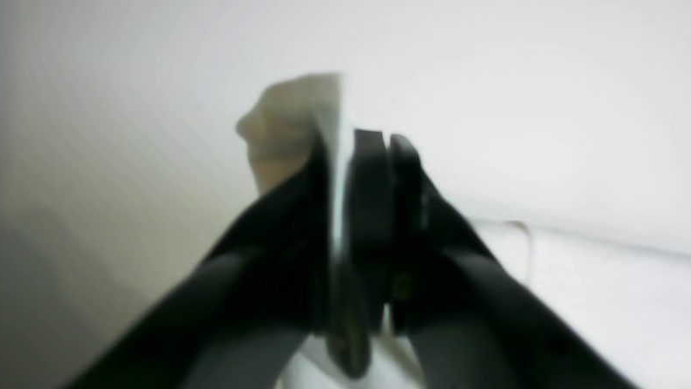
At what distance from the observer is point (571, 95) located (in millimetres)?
352

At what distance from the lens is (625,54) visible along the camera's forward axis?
346 millimetres

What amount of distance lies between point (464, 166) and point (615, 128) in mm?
120

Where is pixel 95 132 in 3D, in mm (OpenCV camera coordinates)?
(-179, -45, 343)

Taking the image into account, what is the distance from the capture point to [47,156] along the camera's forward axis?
1.132 feet

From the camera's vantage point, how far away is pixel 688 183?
36.7 cm

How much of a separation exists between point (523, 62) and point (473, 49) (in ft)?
0.13

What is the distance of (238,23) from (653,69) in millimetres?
310

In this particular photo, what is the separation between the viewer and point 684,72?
1.148 ft

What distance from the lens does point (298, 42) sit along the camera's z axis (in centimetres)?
33.8

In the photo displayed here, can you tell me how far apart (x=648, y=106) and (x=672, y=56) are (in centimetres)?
4.1

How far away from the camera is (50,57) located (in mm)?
333

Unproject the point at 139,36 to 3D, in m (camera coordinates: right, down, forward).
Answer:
(-0.143, -0.110, 0.331)

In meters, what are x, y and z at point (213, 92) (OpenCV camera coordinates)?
(-0.095, -0.073, 0.341)

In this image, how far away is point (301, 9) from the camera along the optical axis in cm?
33.5

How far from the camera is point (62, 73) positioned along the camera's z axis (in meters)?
0.34

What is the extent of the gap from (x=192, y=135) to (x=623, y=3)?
0.33 m

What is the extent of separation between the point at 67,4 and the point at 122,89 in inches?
2.58
